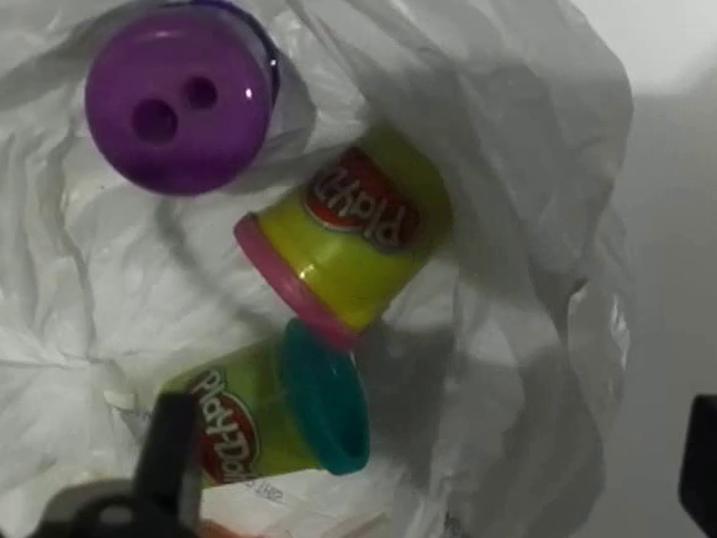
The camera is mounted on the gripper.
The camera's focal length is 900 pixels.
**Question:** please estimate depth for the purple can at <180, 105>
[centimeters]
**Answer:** 21.8 cm.

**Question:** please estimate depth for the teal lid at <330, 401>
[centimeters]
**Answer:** 26.0 cm.

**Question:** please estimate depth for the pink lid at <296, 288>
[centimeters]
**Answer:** 24.4 cm.

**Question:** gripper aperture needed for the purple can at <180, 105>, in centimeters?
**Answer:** 4.8 cm.

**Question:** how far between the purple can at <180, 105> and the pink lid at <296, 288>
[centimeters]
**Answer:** 5.8 cm.

